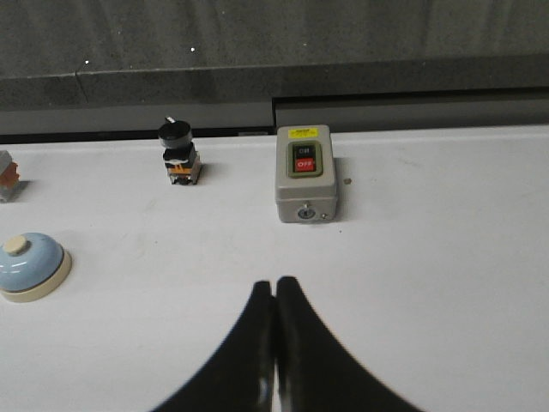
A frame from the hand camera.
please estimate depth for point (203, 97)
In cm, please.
50.3 centimetres

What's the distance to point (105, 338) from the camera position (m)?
0.348 metres

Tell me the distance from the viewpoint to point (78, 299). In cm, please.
37.8 centimetres

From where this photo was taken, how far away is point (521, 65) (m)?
0.453 metres

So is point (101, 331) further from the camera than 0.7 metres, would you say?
no

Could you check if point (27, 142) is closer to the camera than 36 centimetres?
no

